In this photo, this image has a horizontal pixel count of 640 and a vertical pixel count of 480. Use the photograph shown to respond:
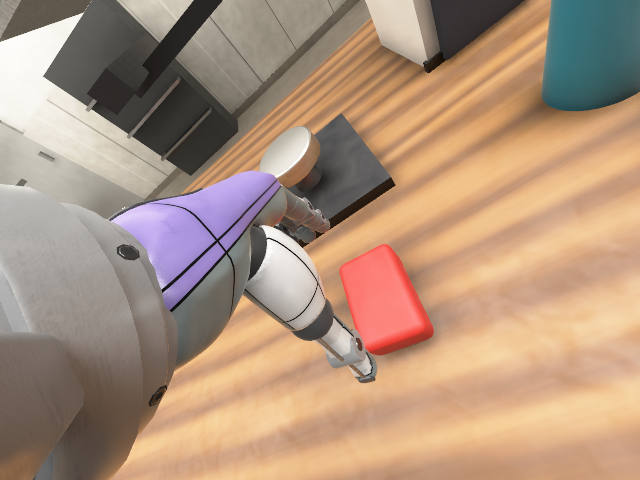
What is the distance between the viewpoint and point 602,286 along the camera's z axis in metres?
0.171

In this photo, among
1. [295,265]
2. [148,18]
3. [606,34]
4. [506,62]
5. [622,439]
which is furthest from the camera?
[148,18]

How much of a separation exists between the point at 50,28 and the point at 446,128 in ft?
14.004

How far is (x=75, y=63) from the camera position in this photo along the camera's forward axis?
2.433m

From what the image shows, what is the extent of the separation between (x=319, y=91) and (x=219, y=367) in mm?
574

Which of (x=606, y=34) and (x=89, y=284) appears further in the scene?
(x=606, y=34)

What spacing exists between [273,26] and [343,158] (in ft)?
11.836

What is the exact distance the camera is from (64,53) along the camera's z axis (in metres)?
2.365

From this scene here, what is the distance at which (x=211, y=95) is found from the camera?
318.7cm

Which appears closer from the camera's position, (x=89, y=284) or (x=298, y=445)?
(x=89, y=284)

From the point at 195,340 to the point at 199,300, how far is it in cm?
1.1

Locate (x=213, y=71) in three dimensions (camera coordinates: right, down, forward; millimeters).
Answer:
(-1360, -2152, 3114)

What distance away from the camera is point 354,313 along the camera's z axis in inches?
8.79

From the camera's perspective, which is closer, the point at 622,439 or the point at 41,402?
the point at 41,402

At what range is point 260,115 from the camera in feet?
10.146

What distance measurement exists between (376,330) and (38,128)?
486.1cm

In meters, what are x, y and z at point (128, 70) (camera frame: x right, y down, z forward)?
(-1.155, -1.022, 1.470)

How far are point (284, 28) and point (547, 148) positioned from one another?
3.773 meters

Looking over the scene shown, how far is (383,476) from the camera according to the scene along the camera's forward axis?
19.2 cm

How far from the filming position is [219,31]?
285.6 cm

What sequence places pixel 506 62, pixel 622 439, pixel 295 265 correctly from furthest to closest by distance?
1. pixel 506 62
2. pixel 622 439
3. pixel 295 265

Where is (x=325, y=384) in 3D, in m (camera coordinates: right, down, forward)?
(0.006, 0.148, 0.249)

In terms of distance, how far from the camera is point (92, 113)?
3117mm
